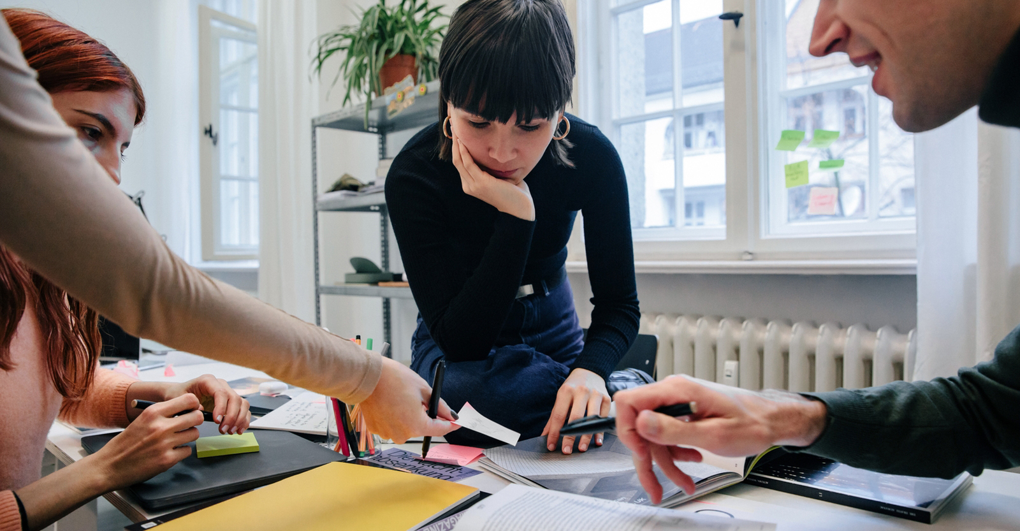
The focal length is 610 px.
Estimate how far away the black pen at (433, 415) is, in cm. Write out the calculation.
Edges: (441, 359), (424, 458)
True size parallel to the image plane: about 12.8 cm
Apparent size = sqrt((441 - 424)^2 + (458 - 359)^2) = 100 px
Depth = focal length * true size / apparent size = 610 * 12.8 / 100 = 78.1 cm
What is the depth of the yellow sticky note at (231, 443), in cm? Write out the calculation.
Edges: (196, 448), (257, 441)
True size parallel to the image plane: about 8.5 cm
Apparent size = sqrt((257 - 196)^2 + (448 - 441)^2) = 61 px
Depth = focal length * true size / apparent size = 610 * 8.5 / 61 = 85.0 cm
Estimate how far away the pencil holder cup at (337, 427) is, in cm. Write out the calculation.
Edges: (327, 397), (344, 455)
True size parallel to the image plane: about 9.4 cm
Apparent size = sqrt((344 - 327)^2 + (455 - 397)^2) = 60 px
Depth = focal length * true size / apparent size = 610 * 9.4 / 60 = 95.6 cm
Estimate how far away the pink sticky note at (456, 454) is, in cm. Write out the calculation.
Edges: (428, 451), (479, 457)
True size parallel to the image plane: about 7.5 cm
Apparent size = sqrt((479 - 428)^2 + (457 - 451)^2) = 51 px
Depth = focal length * true size / apparent size = 610 * 7.5 / 51 = 89.7 cm
